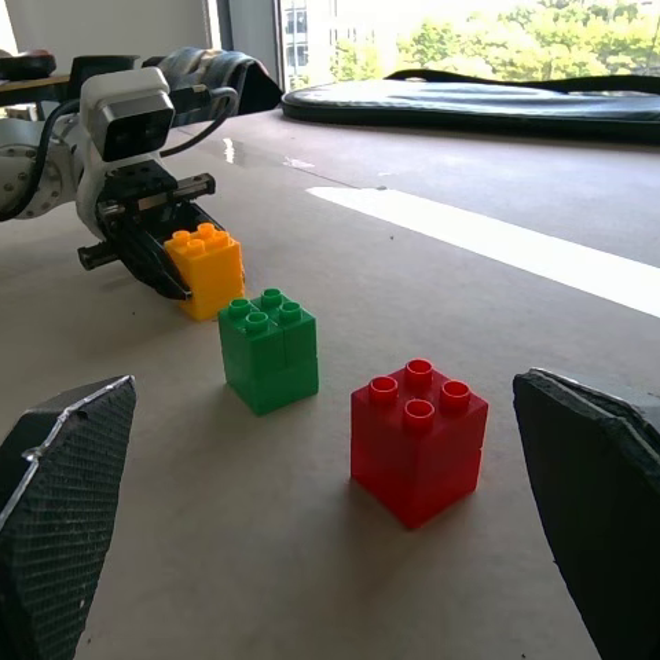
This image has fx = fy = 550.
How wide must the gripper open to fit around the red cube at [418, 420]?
around 4.9 cm
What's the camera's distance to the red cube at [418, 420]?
around 15.2 cm
